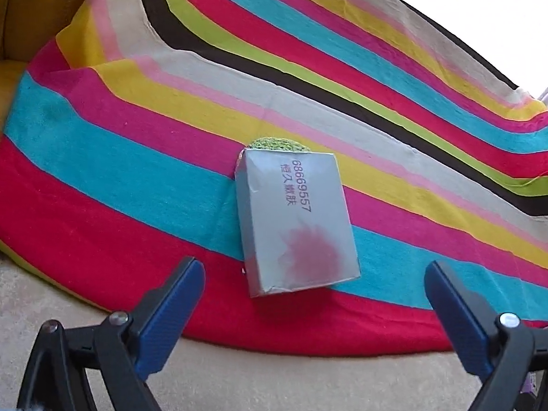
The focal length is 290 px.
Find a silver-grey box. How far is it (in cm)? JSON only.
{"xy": [294, 219], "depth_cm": 16.2}
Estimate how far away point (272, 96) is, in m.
0.313
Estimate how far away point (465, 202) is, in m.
0.346
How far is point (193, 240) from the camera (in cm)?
17.0
